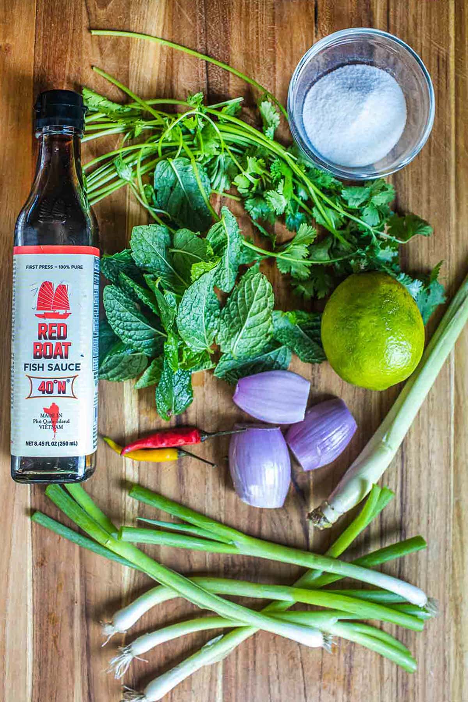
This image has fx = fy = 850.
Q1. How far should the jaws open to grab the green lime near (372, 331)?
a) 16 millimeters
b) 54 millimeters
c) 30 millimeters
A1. b)

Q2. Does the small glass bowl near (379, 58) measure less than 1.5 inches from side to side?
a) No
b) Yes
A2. a)

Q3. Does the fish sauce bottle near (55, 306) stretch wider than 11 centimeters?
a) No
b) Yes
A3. a)

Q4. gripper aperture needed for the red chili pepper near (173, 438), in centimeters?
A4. 1.0 centimeters

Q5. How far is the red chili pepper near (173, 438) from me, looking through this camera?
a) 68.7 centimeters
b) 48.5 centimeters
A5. b)

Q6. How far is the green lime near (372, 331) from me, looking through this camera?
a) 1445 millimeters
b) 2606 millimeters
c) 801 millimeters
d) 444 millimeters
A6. d)

